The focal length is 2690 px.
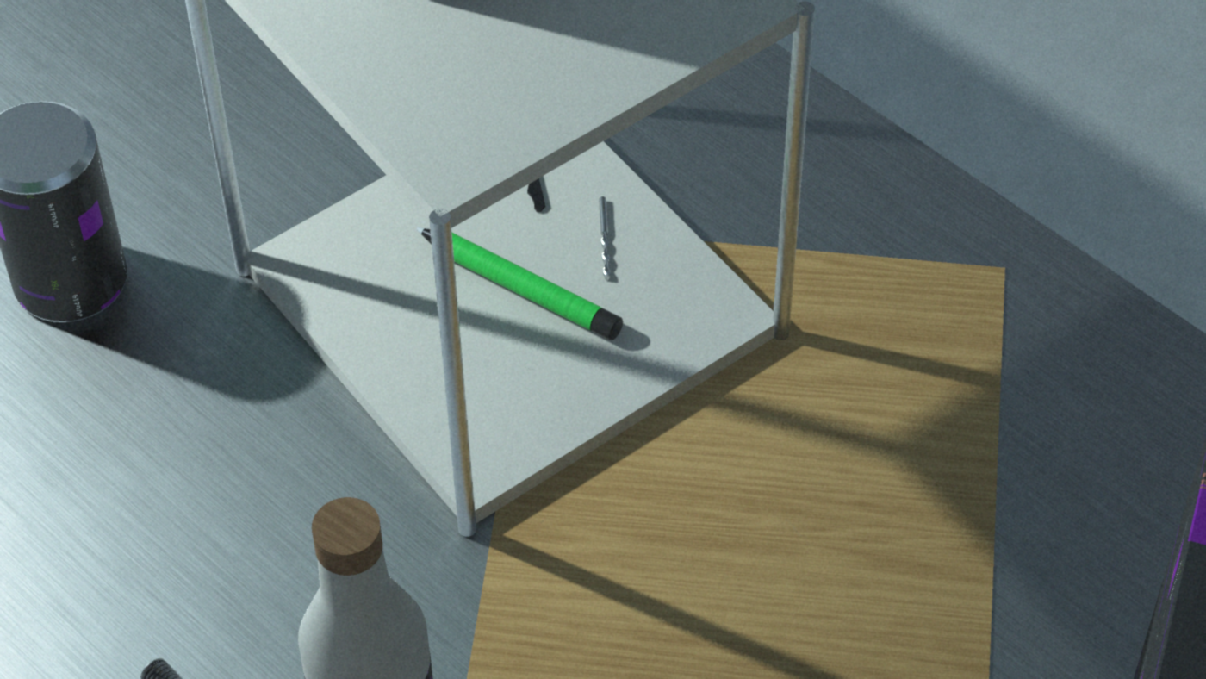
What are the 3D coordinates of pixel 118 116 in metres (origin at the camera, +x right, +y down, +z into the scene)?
(-0.293, -0.135, 1.632)

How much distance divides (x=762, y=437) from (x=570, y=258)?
0.520 ft

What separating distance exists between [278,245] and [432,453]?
174mm

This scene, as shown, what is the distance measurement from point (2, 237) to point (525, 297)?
0.292m

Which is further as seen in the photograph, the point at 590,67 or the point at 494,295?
the point at 494,295

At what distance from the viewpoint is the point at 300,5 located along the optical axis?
1321 mm

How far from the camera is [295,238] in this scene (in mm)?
1556

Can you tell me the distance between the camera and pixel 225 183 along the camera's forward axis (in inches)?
58.63

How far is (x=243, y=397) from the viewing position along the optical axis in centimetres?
150.5

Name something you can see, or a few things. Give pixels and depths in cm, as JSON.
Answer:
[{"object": "can", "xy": [57, 214], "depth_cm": 146.0}]

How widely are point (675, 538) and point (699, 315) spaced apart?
0.142m

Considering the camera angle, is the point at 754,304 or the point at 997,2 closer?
the point at 754,304

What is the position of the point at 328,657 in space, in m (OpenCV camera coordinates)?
(-0.125, 0.145, 1.229)

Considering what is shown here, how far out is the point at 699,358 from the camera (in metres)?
1.502

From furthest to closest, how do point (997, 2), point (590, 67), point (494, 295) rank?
point (997, 2) > point (494, 295) > point (590, 67)

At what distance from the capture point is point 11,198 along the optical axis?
4.749ft

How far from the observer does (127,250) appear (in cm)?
156.9

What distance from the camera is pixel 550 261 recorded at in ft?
5.066
